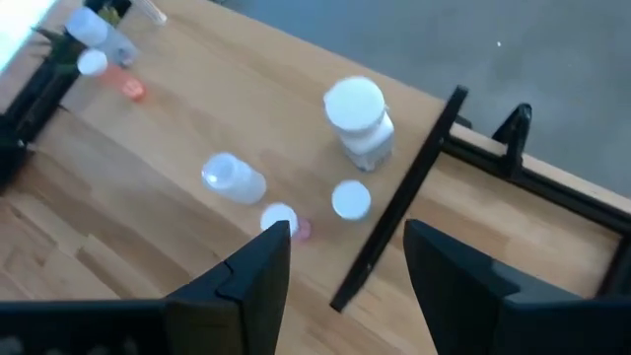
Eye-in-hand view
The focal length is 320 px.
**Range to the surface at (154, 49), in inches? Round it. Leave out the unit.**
15

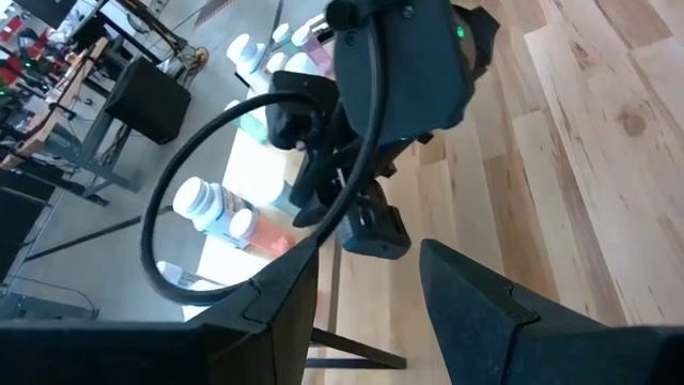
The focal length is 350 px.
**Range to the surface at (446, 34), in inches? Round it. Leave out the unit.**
6

